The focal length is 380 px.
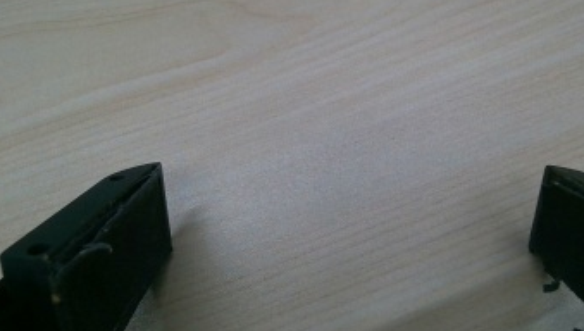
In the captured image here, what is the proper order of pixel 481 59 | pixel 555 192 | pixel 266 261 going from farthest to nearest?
pixel 481 59 > pixel 266 261 > pixel 555 192

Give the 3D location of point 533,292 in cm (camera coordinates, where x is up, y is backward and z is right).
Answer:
(-3.2, -9.0, 6.1)

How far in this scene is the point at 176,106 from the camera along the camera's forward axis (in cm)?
12.2

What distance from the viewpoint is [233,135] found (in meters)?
0.11

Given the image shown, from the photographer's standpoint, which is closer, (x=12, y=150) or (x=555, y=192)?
(x=555, y=192)

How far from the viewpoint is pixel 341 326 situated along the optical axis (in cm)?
8.8

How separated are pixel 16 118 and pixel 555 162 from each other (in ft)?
0.55

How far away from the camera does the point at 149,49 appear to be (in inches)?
5.25

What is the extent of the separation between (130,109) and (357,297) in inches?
3.55

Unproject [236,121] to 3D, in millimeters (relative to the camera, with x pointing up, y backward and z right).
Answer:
(14, -117, -17)

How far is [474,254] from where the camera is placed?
93mm

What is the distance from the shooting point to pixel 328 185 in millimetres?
104

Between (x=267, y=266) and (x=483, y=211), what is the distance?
0.06m

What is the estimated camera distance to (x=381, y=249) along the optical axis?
95 millimetres

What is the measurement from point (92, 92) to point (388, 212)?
103 millimetres

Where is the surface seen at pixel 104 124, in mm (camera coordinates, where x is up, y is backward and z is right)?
(13, -121, -59)

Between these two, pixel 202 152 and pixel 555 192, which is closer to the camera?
pixel 555 192

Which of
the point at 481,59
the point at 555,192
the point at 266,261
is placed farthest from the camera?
the point at 481,59

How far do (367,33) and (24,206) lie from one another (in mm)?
118

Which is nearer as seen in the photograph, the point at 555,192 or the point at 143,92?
the point at 555,192

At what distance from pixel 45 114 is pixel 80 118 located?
0.01 meters

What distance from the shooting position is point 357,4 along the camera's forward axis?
5.23 inches

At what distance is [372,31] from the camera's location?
0.416 feet
